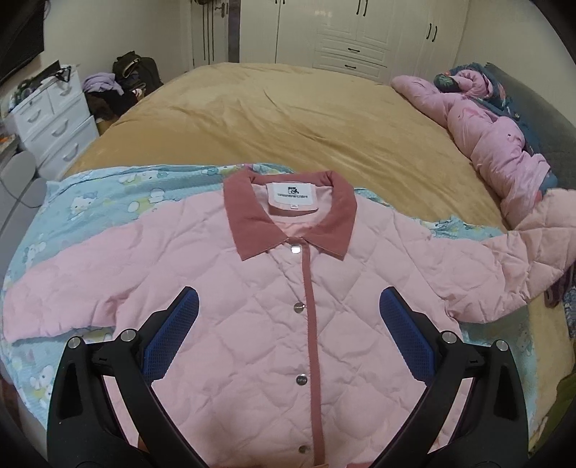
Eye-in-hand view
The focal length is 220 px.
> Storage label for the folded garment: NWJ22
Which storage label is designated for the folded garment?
NWJ22
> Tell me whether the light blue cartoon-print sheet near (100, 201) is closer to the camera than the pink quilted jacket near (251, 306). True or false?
false
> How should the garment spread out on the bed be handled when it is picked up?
Grip the fabric gently, avoiding the snaps.
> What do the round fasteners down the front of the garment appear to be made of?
They appear to be made of metal.
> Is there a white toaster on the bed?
No, there is no toaster on the bed.
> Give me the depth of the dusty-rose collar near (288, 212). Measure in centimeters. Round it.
Roughly 38 centimeters.
